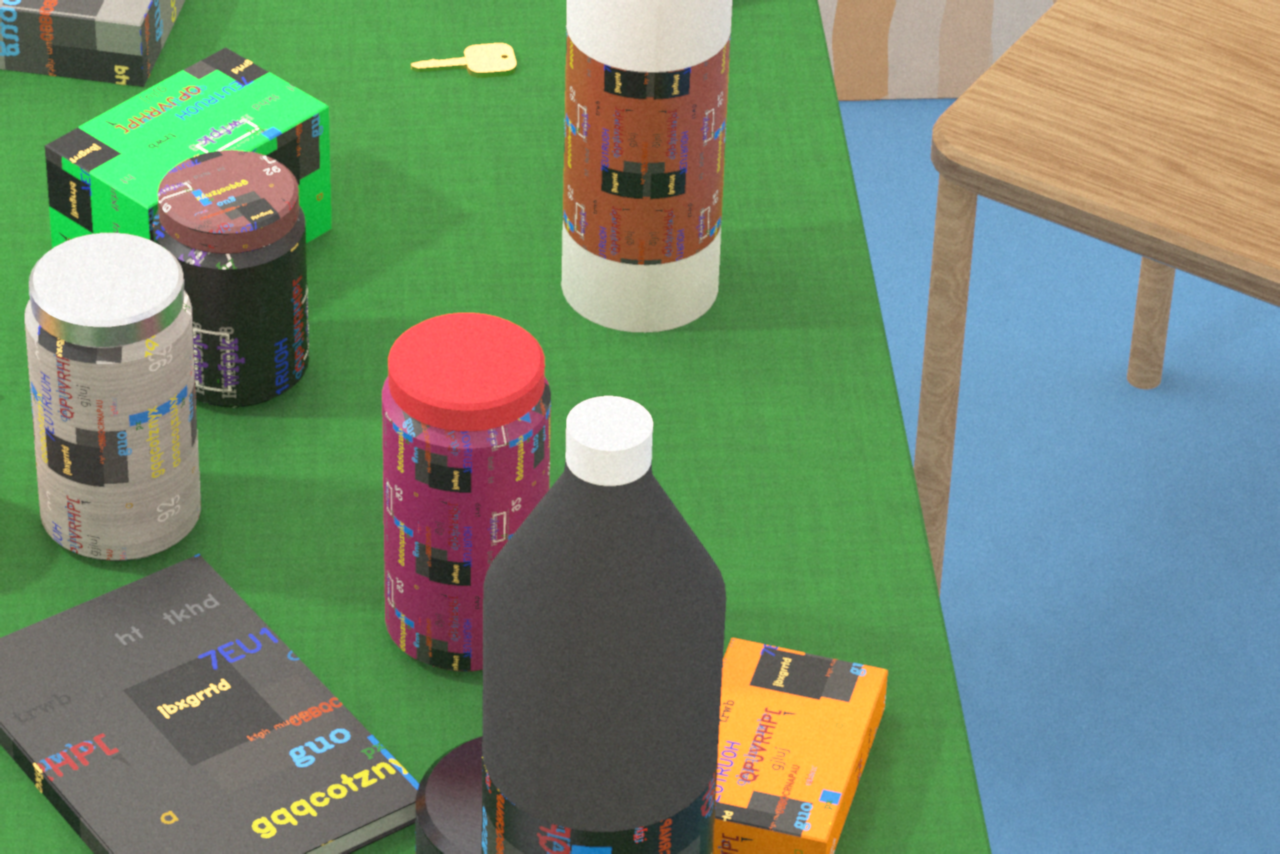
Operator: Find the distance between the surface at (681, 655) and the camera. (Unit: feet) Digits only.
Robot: 5.0
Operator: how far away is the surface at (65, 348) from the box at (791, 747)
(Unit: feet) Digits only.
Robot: 1.2
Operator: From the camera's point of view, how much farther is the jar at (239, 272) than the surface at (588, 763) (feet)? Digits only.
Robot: 1.3
